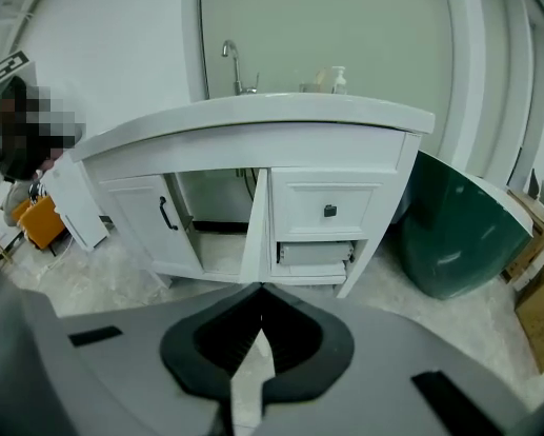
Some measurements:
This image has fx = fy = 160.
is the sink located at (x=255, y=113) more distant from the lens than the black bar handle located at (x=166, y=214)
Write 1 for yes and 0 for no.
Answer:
0
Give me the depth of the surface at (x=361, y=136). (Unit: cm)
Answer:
27.3 cm
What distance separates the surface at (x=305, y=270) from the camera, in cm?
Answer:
60.7 cm
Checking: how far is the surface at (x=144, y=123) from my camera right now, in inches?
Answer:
9.4 in
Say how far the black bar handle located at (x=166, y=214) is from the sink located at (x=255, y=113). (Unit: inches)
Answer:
15.1 in
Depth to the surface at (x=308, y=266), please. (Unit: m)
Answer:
0.606 m
